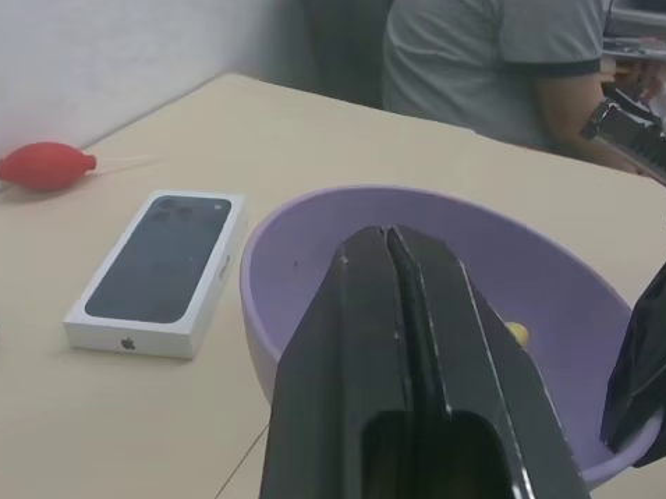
Straight-line distance, the bowl located at (535, 283) to the boxed phone located at (148, 301): 26.1 centimeters.
A gripper closing on the boxed phone located at (148, 301) needs an opening of about 9.4 centimeters.
The range from the camera to the boxed phone located at (148, 301) is 38.2 centimeters.
